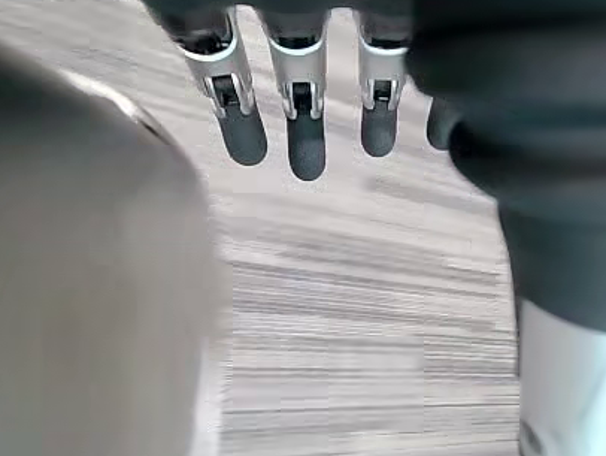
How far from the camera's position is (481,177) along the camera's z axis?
0.061 metres

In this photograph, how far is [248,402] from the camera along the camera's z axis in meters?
0.586

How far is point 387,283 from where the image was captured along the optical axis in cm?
68.2

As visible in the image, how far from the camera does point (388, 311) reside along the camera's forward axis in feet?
2.238

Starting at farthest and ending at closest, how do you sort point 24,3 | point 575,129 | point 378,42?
point 24,3
point 378,42
point 575,129

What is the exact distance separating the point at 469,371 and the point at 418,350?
117 millimetres

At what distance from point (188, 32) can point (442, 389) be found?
2.395 feet

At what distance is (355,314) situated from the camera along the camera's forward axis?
65.8cm

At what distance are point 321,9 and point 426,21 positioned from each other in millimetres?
33

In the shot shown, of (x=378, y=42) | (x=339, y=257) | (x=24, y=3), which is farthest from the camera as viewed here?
(x=339, y=257)

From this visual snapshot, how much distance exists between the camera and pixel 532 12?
0.145ft

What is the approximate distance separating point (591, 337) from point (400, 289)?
0.648m

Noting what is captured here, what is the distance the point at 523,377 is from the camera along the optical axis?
0.228 feet

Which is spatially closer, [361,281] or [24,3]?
[24,3]

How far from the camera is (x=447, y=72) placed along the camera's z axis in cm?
5.4

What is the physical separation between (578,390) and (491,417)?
0.814 meters

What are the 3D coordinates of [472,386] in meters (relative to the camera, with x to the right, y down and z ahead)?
(0.289, 0.268, 0.743)

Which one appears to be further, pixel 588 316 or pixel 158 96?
pixel 158 96

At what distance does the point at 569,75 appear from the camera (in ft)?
0.140

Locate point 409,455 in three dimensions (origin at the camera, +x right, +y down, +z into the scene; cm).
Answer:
(16.6, 35.1, 68.5)

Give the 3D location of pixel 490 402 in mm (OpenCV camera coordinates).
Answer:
(326, 303, 757)

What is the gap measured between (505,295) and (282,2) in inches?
31.88

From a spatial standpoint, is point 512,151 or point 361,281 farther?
point 361,281
